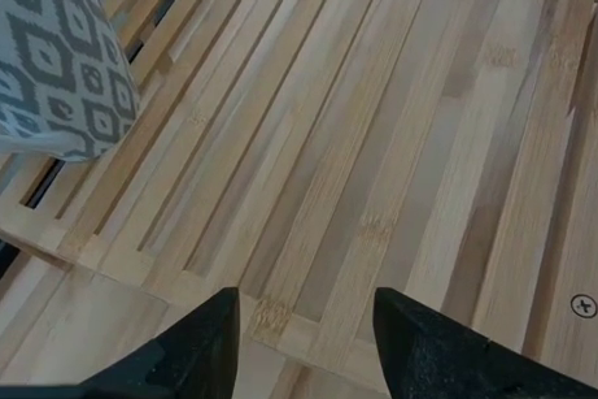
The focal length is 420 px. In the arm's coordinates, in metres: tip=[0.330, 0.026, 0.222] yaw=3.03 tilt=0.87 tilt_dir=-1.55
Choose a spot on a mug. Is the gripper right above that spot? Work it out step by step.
Mug: at (17, 60)
Going straight down, the gripper lands at: (327, 363)
Error right in the image ≈ -0.108 m
Error up in the image ≈ 0.102 m
Image right, in the arm's axes = (cos(yaw), sin(yaw)) = (cos(3.03), sin(3.03)) = (-0.994, 0.111)
Image up, in the arm's axes = (-sin(yaw), cos(yaw)) = (-0.111, -0.994)
Move = error right × image right + error up × image up = -0.108 × (-0.994, 0.111) + 0.102 × (-0.111, -0.994) = (0.096, -0.113) m
Target = tip + move = (0.330, 0.026) + (0.096, -0.113) = (0.426, -0.087) m
Distance to move = √(0.096² + (-0.113)²) = 0.148 m
Lined up (within 0.02 m)? 0.148 ≥ 0.02, so no
